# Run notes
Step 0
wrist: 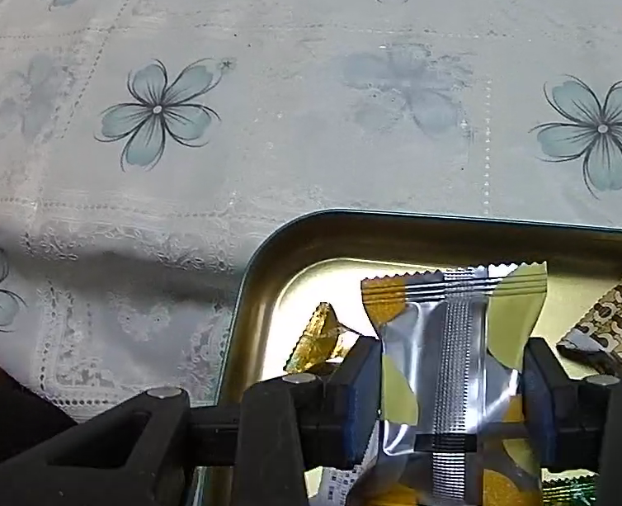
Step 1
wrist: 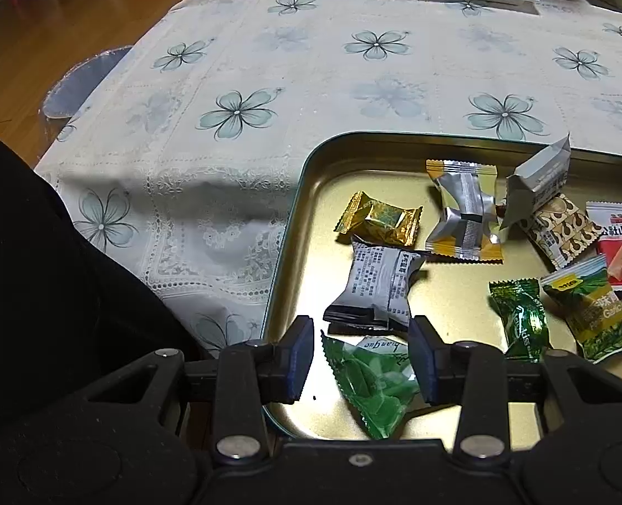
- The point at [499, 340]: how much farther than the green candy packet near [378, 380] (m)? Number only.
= 0.03
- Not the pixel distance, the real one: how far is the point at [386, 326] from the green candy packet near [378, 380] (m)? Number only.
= 0.04
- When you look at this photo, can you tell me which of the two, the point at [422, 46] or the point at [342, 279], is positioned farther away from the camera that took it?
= point at [422, 46]
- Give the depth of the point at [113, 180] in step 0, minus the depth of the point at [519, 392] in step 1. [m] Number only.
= 0.24
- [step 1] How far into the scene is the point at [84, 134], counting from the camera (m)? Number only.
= 0.41
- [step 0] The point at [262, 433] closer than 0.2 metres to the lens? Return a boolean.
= True
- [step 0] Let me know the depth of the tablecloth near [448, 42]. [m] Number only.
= 0.34
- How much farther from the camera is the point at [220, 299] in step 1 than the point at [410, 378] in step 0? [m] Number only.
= 0.17
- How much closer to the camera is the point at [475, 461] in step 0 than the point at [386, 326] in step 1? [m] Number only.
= 0.09
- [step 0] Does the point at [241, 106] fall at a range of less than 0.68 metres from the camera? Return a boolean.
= True
